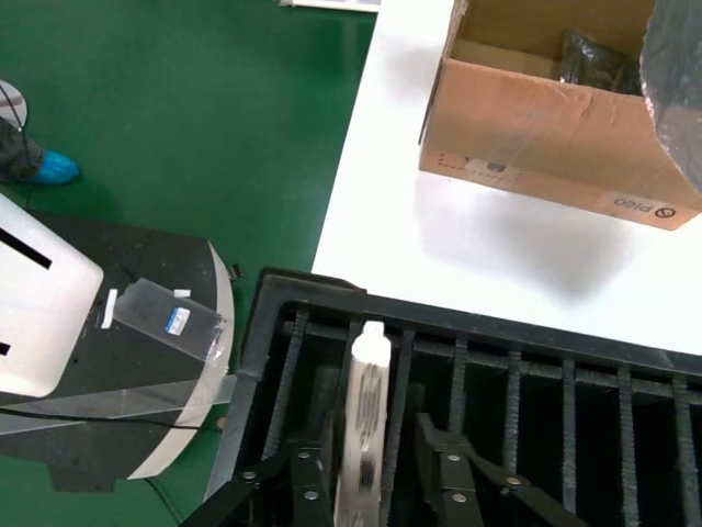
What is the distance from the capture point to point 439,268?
1.563 feet

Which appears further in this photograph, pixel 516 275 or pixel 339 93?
pixel 339 93

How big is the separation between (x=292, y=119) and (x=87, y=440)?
1.088 meters

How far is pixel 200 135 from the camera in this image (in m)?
1.411

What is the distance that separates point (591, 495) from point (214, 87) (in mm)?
1572

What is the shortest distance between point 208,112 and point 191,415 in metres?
1.020

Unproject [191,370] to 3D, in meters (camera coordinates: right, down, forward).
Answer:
(-0.323, 0.208, 0.855)

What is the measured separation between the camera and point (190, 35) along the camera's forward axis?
1.590 m

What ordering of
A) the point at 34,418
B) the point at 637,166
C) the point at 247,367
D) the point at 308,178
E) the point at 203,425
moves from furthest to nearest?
the point at 308,178 > the point at 203,425 > the point at 34,418 > the point at 637,166 > the point at 247,367

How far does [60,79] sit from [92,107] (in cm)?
18.7

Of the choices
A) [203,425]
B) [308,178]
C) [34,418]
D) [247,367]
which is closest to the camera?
[247,367]

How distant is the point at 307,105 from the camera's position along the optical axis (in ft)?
4.826

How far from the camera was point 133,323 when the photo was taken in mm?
880

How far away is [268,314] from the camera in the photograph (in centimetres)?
29.1

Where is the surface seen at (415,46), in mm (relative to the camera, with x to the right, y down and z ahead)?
(87, -310, 604)

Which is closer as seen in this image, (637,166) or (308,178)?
(637,166)

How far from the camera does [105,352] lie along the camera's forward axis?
857 mm

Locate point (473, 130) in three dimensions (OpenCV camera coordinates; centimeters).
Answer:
(12.1, -13.8, 43.3)

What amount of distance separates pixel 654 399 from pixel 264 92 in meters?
1.471

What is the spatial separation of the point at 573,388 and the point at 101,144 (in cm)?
153.8

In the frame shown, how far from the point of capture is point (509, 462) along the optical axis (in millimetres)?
282

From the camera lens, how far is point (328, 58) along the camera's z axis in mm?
1558

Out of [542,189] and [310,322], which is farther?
[542,189]
